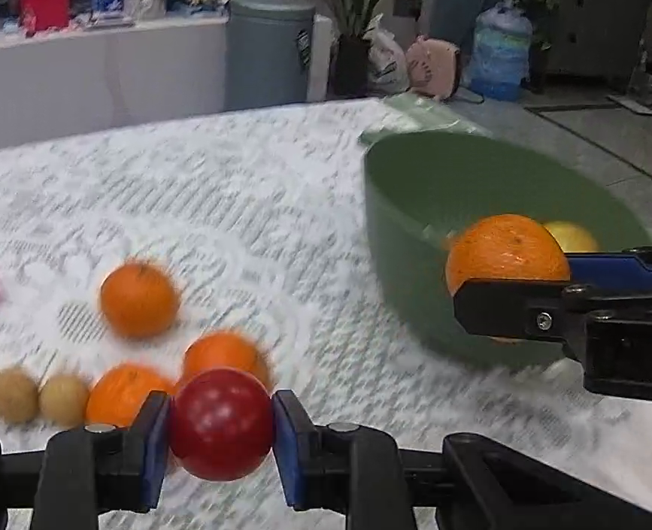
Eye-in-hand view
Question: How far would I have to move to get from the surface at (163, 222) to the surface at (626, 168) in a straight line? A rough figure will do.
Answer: ~2086 mm

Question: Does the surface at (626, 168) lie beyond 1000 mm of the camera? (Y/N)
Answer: Y

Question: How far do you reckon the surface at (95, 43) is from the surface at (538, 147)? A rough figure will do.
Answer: ~1552 mm

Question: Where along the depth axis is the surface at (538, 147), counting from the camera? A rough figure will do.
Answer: ~1962 mm

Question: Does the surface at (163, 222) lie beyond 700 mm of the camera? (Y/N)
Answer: N

